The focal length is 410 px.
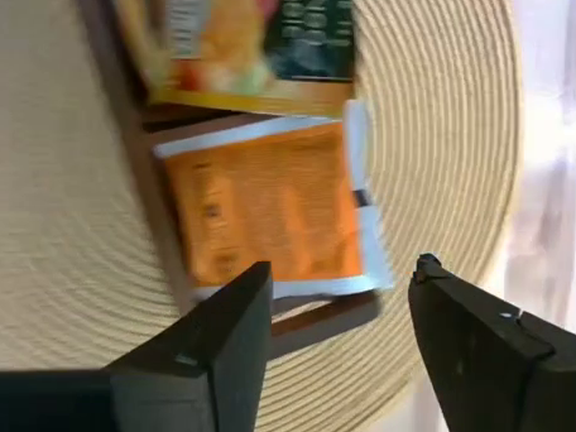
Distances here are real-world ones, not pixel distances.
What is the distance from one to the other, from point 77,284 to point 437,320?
161 mm

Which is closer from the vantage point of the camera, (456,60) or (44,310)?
(44,310)

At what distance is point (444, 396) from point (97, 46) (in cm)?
14.1

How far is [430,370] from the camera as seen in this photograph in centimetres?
9.2

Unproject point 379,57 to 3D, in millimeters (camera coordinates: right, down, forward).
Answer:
(48, -82, 212)

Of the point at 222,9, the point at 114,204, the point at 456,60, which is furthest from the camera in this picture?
the point at 456,60

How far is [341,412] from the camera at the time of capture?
9.55 inches

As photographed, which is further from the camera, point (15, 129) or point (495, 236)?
point (495, 236)

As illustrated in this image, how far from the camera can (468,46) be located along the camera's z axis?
0.223 m

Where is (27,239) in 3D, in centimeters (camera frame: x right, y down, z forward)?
(-11.0, 1.0, 17.9)

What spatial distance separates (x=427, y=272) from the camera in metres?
0.096

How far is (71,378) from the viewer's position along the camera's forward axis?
3.6 cm

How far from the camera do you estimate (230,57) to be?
0.409 ft

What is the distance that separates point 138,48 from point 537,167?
0.775ft

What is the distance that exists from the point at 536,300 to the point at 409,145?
14.5 centimetres

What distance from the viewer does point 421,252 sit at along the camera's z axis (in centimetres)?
23.7

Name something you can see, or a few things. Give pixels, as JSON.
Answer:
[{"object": "bright orange packet", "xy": [276, 214]}]

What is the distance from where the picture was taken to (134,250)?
0.192 metres
